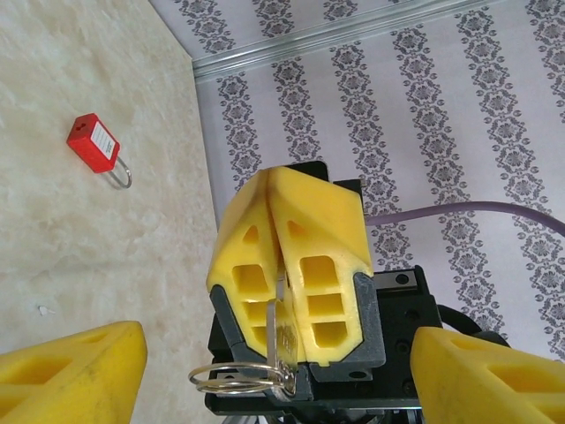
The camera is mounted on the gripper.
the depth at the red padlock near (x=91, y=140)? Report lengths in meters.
0.326 meters
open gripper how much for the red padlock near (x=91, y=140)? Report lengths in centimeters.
4.0 centimeters
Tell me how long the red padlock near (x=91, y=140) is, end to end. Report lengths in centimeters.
9.4 centimeters
